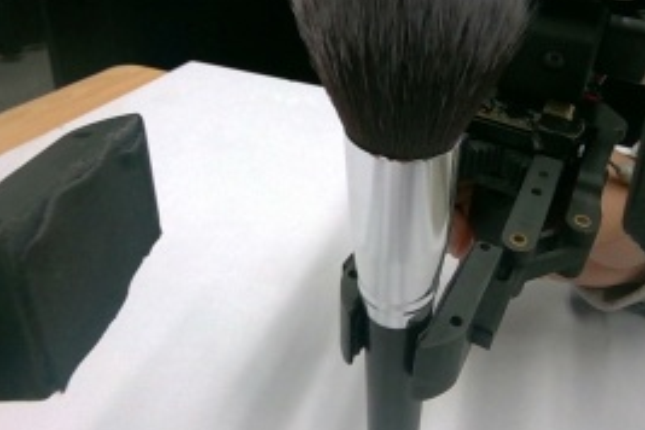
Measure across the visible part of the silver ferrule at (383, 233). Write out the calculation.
True size ≈ 1.8 cm
Endpoints: (350, 231), (444, 239)
Size in pixels = √((444 − 350)² + (239 − 231)²) = 94 px
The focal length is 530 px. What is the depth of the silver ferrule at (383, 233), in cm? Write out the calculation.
Depth = focal length × true size ÷ size in pixels = 530 × 1.8 ÷ 94 = 10.1 cm
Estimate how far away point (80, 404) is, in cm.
22.4
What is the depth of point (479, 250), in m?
0.143
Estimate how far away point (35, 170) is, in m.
0.077
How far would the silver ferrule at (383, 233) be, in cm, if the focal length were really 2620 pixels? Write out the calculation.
Depth = focal length × true size ÷ size in pixels = 2620 × 1.8 ÷ 94 = 50.2 cm
